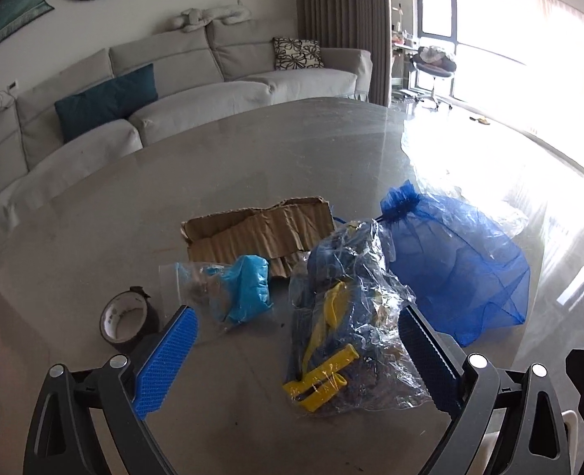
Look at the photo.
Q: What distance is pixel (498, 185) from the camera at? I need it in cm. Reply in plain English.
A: The distance from the camera to pixel (498, 185) is 28 cm.
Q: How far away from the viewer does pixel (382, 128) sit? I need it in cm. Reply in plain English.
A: Pixel (382, 128) sits 45 cm from the camera.
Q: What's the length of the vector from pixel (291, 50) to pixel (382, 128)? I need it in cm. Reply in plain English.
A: Measured point to point, pixel (291, 50) and pixel (382, 128) are 167 cm apart.
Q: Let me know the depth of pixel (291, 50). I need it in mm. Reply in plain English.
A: In this image, the depth of pixel (291, 50) is roughly 1575 mm.
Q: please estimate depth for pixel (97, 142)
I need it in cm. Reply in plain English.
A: The z-distance from the camera to pixel (97, 142) is 81 cm.
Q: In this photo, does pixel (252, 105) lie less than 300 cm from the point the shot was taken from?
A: Yep
